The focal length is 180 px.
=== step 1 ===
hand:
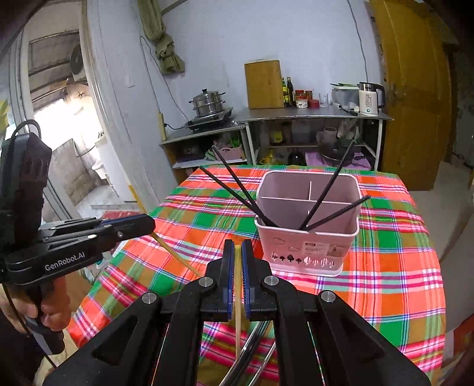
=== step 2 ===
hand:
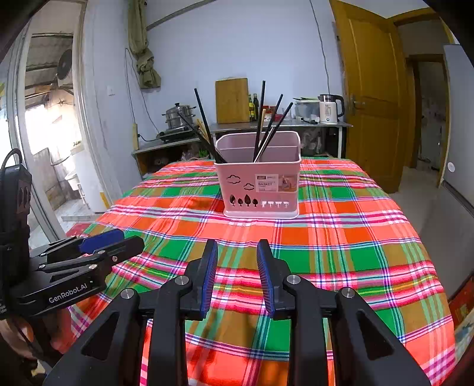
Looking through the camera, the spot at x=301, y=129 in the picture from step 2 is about 59.1 inches away.
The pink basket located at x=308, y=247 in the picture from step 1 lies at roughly 9.4 inches from the camera.
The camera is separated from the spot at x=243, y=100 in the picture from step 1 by 59.4 inches.
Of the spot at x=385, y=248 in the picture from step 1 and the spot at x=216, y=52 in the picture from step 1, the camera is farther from the spot at x=216, y=52 in the picture from step 1.
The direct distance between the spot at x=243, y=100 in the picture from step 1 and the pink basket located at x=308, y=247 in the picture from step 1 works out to 63.1 inches.
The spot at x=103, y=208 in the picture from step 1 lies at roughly 85.1 inches from the camera.
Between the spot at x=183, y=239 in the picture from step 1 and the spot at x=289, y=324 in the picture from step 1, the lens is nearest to the spot at x=289, y=324 in the picture from step 1.
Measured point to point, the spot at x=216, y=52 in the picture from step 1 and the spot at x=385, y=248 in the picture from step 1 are 70.9 inches apart.
